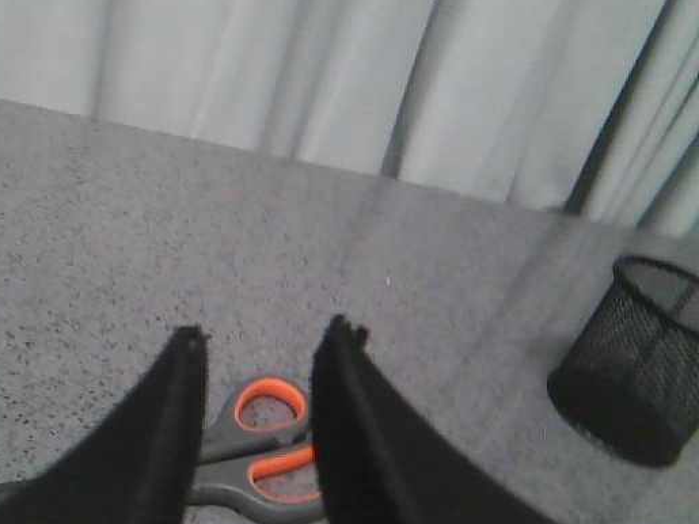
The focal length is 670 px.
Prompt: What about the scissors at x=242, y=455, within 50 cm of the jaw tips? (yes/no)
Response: yes

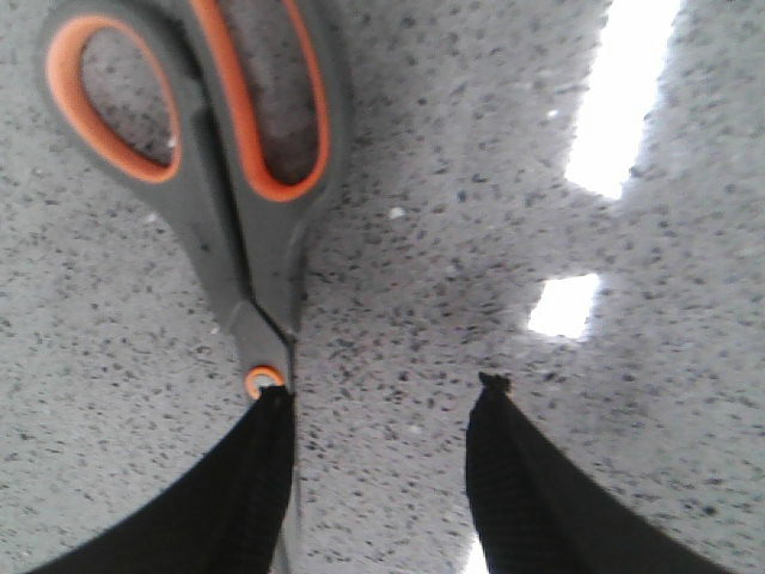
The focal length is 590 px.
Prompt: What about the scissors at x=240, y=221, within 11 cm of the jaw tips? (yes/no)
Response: yes

